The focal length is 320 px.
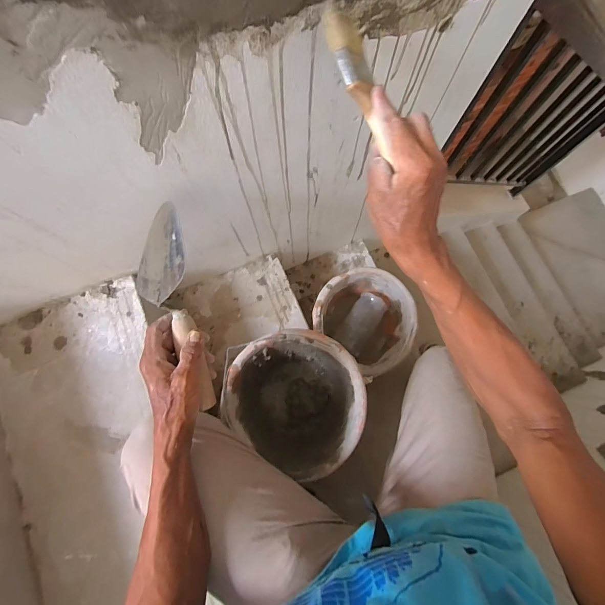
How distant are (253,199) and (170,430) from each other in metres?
0.373

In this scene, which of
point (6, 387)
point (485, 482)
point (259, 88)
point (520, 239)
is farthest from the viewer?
point (520, 239)

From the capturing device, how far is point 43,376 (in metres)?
0.549

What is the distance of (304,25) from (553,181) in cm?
255.1

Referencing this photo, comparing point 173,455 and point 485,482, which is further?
point 485,482

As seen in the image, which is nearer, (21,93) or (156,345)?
(21,93)

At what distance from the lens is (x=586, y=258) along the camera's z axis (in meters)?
1.785

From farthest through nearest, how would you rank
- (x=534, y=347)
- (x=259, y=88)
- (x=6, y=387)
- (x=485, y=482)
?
(x=534, y=347)
(x=6, y=387)
(x=485, y=482)
(x=259, y=88)

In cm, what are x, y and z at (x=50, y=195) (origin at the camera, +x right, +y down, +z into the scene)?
(-29.2, -12.5, 36.7)

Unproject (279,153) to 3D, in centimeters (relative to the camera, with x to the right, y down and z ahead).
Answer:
(-3.3, -21.5, 45.8)

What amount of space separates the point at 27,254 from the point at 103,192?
0.161m

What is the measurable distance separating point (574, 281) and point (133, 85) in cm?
228.1

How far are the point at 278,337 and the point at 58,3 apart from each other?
0.473 meters

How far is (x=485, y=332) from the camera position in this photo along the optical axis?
0.319 meters

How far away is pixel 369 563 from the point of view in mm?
306

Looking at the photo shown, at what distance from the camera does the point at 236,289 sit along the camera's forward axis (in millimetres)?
764

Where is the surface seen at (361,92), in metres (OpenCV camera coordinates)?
(0.053, -0.190, 0.286)

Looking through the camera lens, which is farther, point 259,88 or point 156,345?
point 156,345

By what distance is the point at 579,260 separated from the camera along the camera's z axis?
1.794 metres

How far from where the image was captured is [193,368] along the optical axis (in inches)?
14.67

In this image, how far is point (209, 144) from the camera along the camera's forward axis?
0.391 meters

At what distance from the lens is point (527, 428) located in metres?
0.313

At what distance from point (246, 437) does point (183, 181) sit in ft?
1.381
